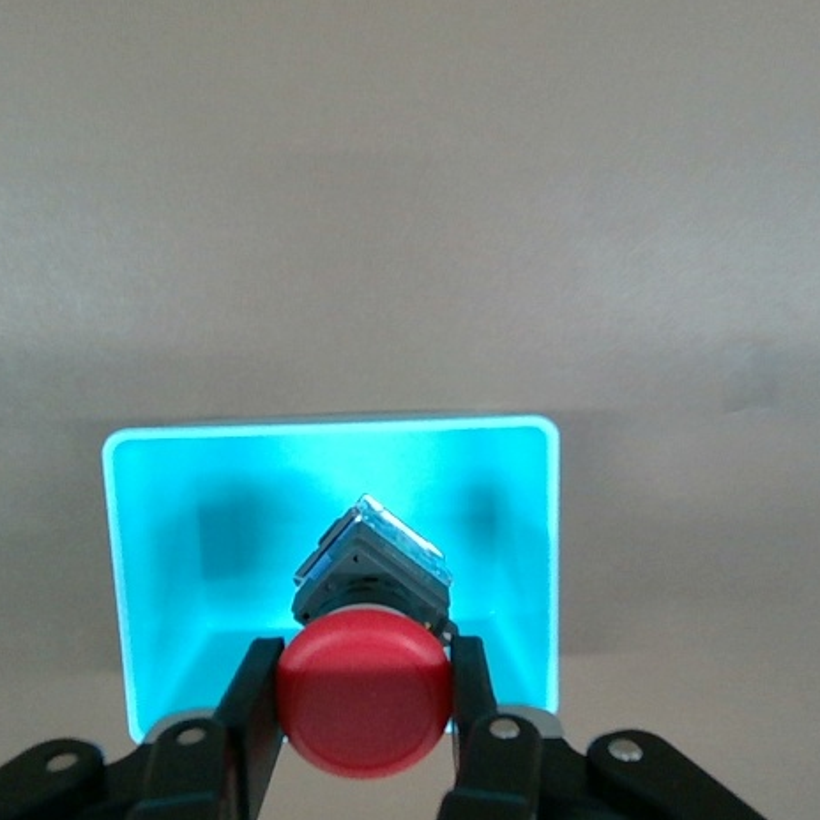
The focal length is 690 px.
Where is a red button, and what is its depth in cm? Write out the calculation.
Location: (363, 688)
Edges: (364, 608), (364, 776)
Size in pixels = 776 - 608 = 168 px
Physical size: about 3.5 cm
Depth = focal length * physical size / size in pixels = 690 * 3.5 / 168 = 14.4 cm
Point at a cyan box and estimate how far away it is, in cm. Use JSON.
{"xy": [218, 508], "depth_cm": 28.6}
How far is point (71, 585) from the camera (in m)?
0.29
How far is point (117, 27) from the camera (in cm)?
26.1
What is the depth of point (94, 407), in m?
0.28
